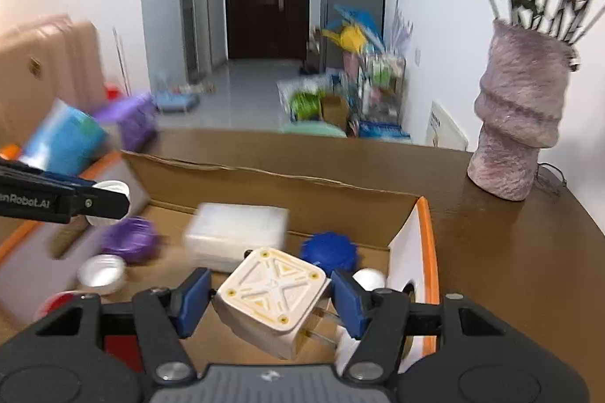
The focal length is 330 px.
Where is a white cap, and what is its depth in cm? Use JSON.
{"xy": [101, 272], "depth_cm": 27.1}
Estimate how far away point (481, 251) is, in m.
0.307
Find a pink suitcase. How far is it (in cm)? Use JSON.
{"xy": [20, 78], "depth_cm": 40.9}
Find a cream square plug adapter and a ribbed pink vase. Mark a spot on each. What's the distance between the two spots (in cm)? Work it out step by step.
Cream square plug adapter: pixel (273, 295), depth ≈ 12.2 cm
Ribbed pink vase: pixel (516, 120), depth ≈ 31.9 cm
Offset in the image plane ≈ 33.7 cm
Depth offset = 31.9 − 12.2 = 19.7 cm
Straight-line distance = √(offset in the image plane² + depth offset²) = √(33.7² + 19.7²) = 39.0 cm
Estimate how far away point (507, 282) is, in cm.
26.7
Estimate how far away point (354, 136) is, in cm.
196.4
